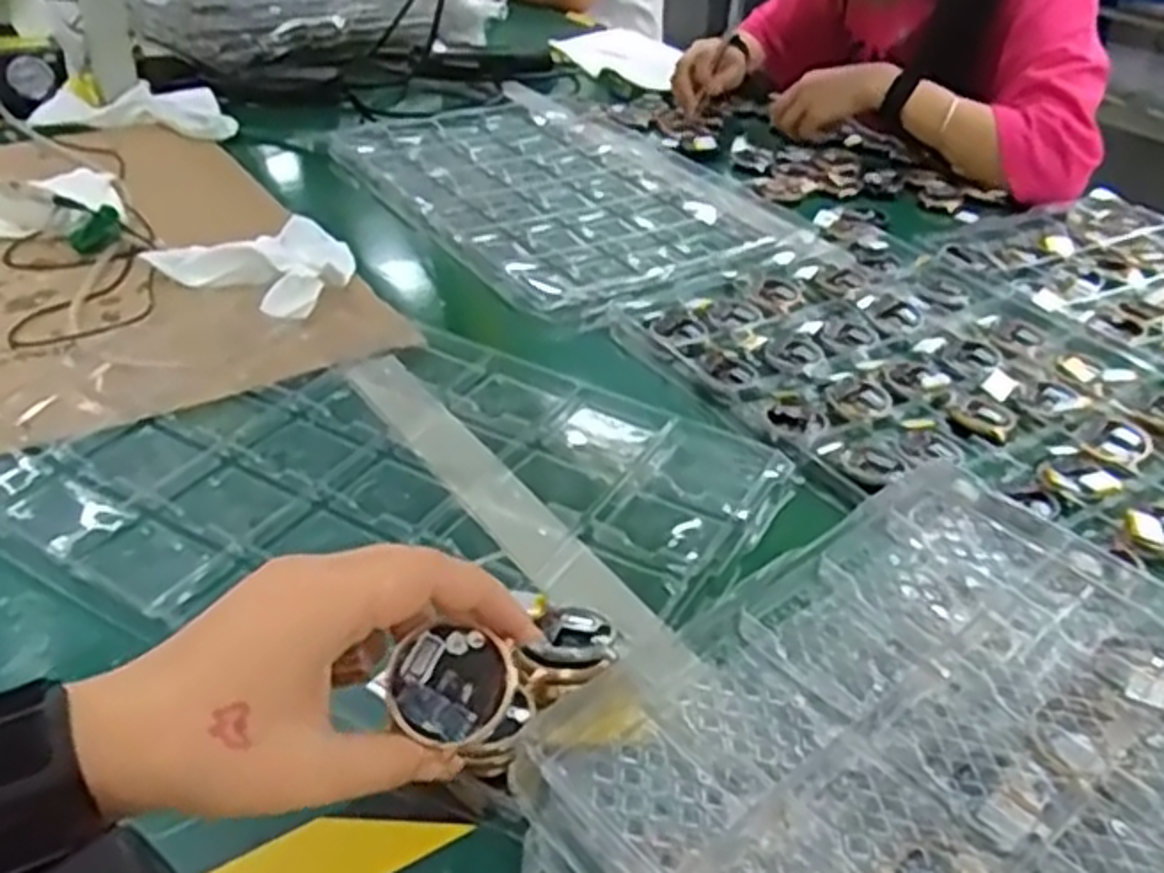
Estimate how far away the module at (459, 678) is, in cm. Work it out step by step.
Endpoints: (385, 685), (518, 685)
Actual size ≈ 4.6 cm
Apparent size = 518 - 385 = 133 px
Focal length ≈ 1030 px
Depth = focal length * actual size / apparent size = 1030 * 4.6 / 133 = 35.6 cm
